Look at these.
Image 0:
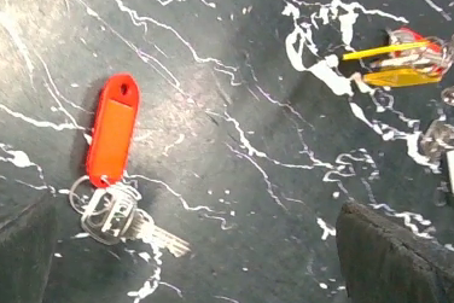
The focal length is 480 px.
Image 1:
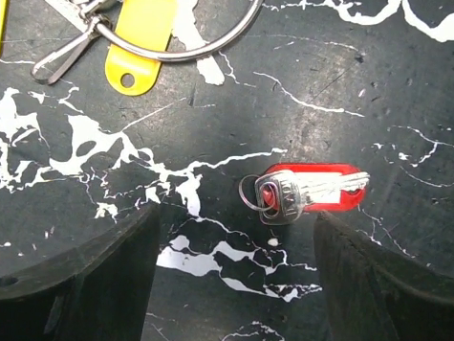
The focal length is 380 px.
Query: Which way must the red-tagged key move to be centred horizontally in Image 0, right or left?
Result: Right
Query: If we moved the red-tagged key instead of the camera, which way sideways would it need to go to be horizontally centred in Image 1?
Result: Left
